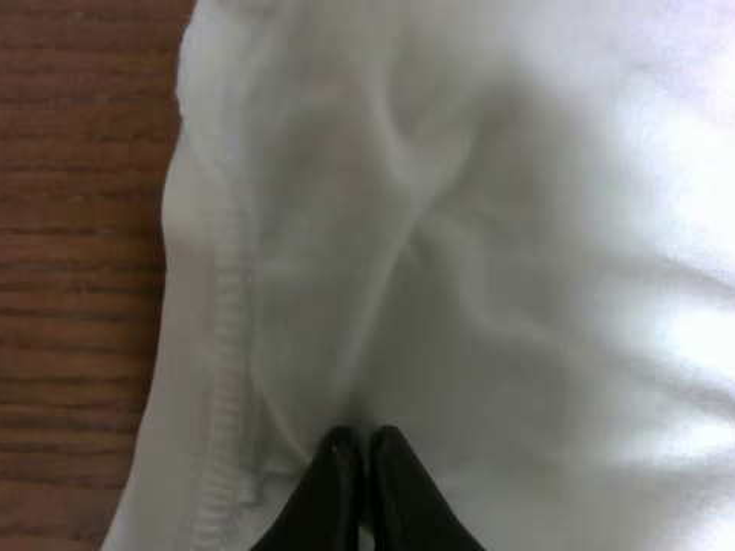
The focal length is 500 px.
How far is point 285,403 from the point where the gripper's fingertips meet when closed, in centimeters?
1.7

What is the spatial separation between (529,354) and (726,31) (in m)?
0.078

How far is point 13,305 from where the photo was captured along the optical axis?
0.310 ft

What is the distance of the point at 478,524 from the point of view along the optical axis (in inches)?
3.93

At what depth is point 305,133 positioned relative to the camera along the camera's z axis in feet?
0.323

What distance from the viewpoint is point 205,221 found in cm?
9.6

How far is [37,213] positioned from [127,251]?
0.019m

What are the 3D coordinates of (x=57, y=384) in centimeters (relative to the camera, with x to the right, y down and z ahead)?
(-6.0, 2.1, 9.5)

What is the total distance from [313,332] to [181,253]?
0.030 m

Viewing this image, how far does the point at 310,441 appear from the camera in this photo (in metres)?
0.098

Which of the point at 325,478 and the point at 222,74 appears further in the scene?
the point at 222,74

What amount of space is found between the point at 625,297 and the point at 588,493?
4.1 centimetres

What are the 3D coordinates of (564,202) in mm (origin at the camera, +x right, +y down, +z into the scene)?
(39, -15, 100)

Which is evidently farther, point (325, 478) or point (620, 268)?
point (620, 268)

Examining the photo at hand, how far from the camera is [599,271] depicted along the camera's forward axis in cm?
10.0

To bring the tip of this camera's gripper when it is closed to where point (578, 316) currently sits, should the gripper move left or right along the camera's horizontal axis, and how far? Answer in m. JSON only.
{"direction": "right", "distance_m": 0.044}

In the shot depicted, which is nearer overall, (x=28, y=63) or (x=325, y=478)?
(x=325, y=478)

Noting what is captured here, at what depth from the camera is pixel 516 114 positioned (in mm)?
99

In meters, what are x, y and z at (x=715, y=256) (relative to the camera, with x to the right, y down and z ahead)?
(0.071, -0.004, 0.101)

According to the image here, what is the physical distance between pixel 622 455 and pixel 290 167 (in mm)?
89

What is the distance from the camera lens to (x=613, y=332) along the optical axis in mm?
101

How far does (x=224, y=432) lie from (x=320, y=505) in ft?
0.128

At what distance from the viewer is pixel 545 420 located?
100 millimetres

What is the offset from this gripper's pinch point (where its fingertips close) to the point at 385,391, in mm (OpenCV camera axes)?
(5, -11, 4)
